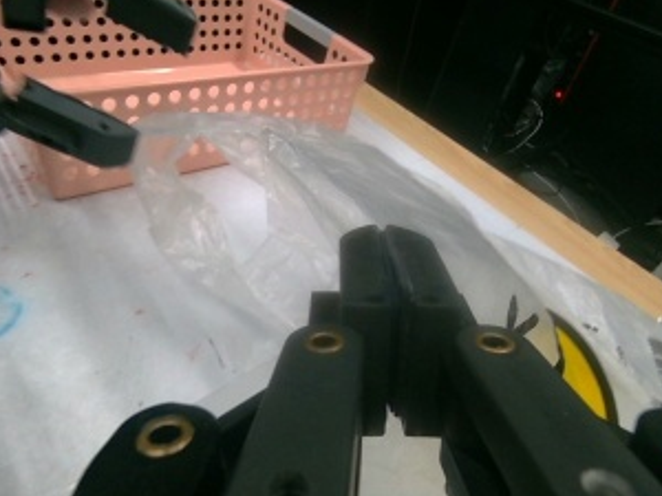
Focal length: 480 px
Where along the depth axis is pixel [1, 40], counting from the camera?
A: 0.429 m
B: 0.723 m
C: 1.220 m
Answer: A: 0.429 m
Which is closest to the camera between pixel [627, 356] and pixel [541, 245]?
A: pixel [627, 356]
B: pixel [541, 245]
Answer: A: pixel [627, 356]
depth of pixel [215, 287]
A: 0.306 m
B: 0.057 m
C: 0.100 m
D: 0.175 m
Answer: A: 0.306 m
